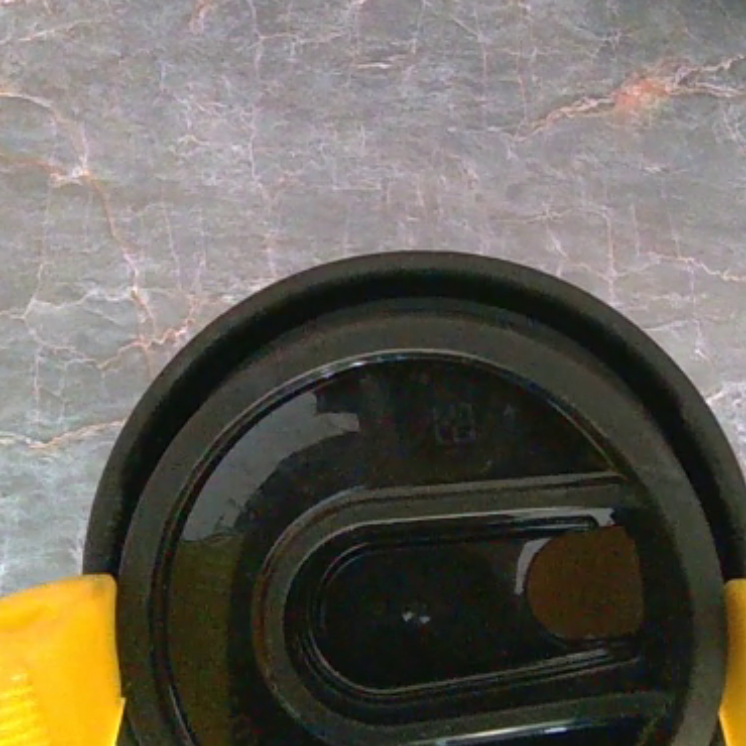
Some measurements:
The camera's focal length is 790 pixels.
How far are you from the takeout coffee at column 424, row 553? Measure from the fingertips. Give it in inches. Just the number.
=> 0.3
